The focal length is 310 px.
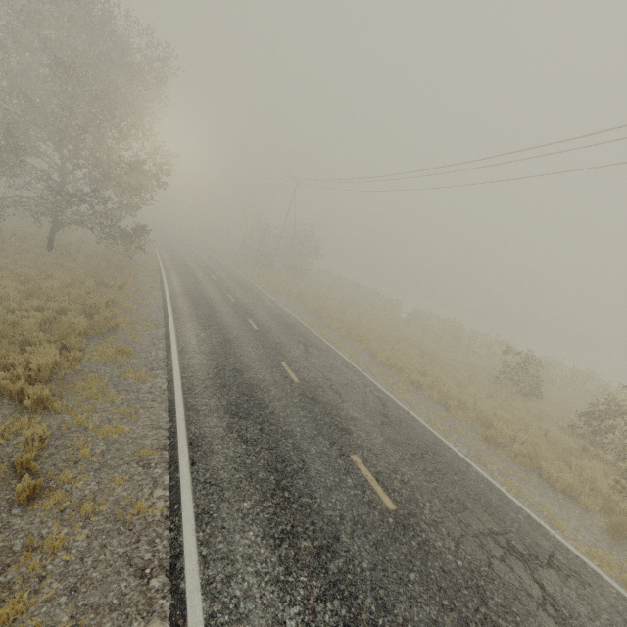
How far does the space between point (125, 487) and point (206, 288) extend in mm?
15931

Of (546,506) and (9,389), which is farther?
(546,506)

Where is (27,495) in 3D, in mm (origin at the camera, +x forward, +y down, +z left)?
(4609, 2672, 4199)

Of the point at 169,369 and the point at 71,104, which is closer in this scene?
the point at 169,369

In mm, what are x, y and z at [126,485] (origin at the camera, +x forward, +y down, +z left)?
(5336, 2926, 3177)

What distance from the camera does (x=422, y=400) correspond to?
12312mm

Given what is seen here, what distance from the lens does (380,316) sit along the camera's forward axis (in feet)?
88.5

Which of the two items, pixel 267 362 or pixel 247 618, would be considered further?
pixel 267 362

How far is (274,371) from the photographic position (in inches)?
417

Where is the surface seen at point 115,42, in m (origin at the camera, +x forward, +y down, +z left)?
(15.43, -13.33, 9.76)

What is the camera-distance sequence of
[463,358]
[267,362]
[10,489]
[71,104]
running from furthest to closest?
[463,358] > [71,104] > [267,362] > [10,489]

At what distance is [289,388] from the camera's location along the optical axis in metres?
9.70

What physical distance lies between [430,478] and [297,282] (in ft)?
92.5

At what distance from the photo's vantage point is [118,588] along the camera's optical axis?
3920 millimetres

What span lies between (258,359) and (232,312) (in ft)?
19.1

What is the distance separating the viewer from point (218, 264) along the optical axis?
32.9 metres

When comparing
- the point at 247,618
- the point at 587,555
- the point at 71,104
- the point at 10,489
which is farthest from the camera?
the point at 71,104

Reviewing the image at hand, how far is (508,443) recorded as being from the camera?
1066 cm

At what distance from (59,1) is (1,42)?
3.08 meters

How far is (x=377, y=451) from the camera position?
303 inches
